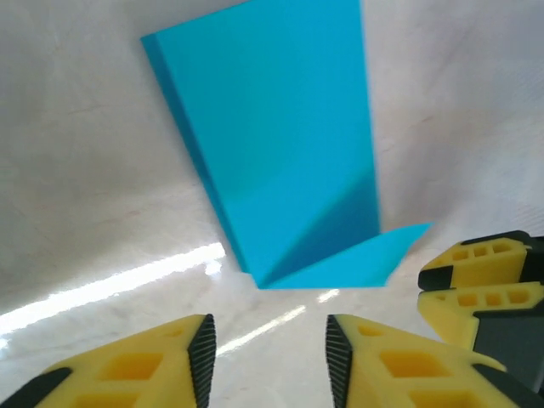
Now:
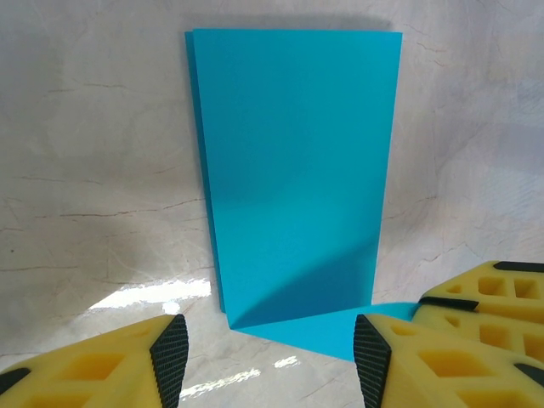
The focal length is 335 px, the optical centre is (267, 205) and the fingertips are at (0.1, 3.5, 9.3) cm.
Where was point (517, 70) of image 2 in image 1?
out of view
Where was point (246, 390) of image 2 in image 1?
[280, 332]
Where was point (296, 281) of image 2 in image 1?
[306, 232]
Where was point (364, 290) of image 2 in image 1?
[373, 223]
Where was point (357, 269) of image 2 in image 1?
[362, 207]
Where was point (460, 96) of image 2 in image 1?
[436, 9]
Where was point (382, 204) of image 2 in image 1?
[371, 144]
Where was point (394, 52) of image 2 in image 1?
out of view
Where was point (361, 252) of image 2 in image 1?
[362, 191]
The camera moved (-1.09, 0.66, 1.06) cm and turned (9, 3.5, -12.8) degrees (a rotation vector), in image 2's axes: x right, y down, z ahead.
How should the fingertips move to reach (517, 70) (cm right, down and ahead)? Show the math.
In image 1: out of view, so can't triangulate
Estimated depth ≈ 23.5 cm
Right of the camera ≈ 17.8 cm
Down from the camera ≈ -9.6 cm
From the fingertips = (right, down, depth) - fingertips = (17.8, -9.6, 23.5) - (0.1, 3.5, 9.3) = (17.7, -13.1, 14.2) cm
Between the fingers? no
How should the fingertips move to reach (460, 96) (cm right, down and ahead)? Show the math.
In image 1: (436, 9)
Lens distortion: small
Without the rotation = (436, 9) rotated by (-9, -3.5, 12.8) degrees = (431, 113)
Parallax in x = 431 - 460 = -29 px
Pixels from centre = 431 - 267 = 164 px
Depth = (focal length × move right - pixels from centre × move ahead) / parallax = (335 × (-1.09) - 164 × 1.06) / (-29) = (-365.15 - 173.84) / (-29) = -538.99 / (-29) = 18.6 cm
Right of the camera ≈ 10.9 cm
Down from the camera ≈ -6.1 cm
From the fingertips = (right, down, depth) - fingertips = (10.9, -6.1, 18.6) - (0.1, 3.5, 9.3) = (10.8, -9.6, 9.3) cm
Between the fingers? no
